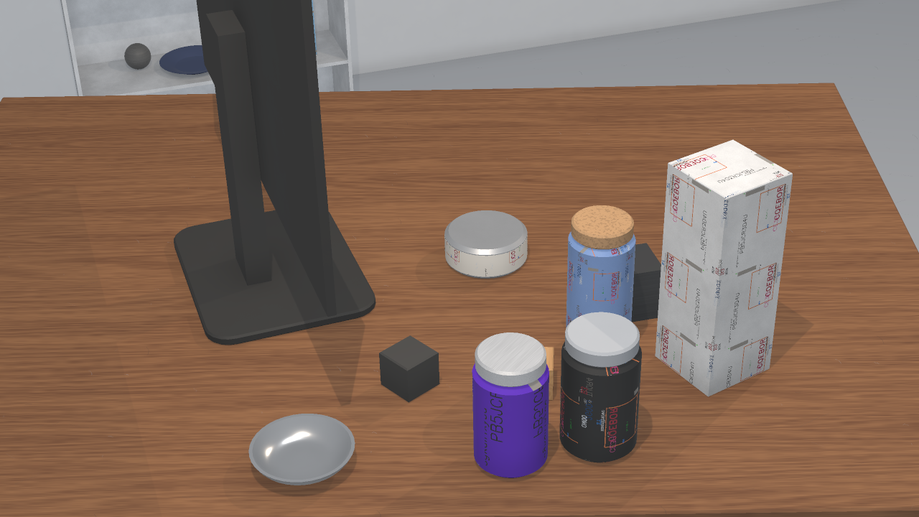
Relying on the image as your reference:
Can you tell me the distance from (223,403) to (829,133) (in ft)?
2.691

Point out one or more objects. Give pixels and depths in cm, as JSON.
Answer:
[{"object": "cube", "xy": [409, 368], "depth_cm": 127.6}, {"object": "box", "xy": [721, 265], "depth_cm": 121.7}]

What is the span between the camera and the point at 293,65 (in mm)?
1125

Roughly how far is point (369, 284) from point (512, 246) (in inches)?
5.85

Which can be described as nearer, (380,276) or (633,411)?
(633,411)

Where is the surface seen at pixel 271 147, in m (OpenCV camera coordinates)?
(-0.170, -0.100, 1.303)

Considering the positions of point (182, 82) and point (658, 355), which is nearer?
point (658, 355)

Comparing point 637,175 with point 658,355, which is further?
point 637,175

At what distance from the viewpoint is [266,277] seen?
144.5 centimetres

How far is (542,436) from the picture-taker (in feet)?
3.910

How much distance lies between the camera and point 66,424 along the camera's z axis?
1279 millimetres

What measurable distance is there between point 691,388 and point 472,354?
0.676ft

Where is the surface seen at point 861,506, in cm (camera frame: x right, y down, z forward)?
(32.7, 20.1, 116.9)

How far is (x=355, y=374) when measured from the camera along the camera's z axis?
1.332 metres

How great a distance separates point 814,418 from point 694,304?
0.145 meters

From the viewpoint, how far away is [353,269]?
1464 mm

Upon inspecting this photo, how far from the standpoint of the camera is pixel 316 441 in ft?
4.083

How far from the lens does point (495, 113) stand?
177.3 centimetres
